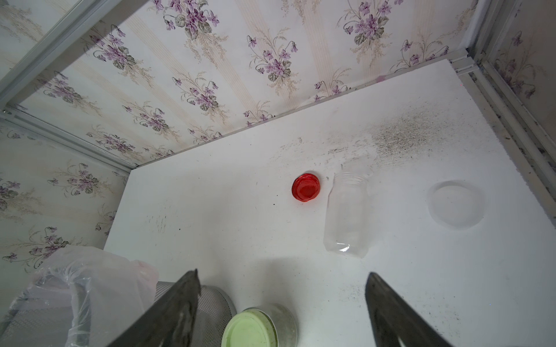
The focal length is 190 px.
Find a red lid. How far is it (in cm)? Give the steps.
Position in the image: (306, 187)
Endpoints: (292, 193), (319, 181)
Span in pixels = sqrt((319 - 292)^2 + (193 - 181)^2) = 30 px
Physical span: about 6.6 cm
Depth = focal length * physical span / span in pixels = 190 * 6.6 / 30 = 41.8 cm
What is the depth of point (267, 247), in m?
0.431
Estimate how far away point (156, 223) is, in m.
0.621
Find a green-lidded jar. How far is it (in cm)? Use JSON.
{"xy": [255, 327], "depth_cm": 27.7}
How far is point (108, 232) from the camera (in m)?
0.751
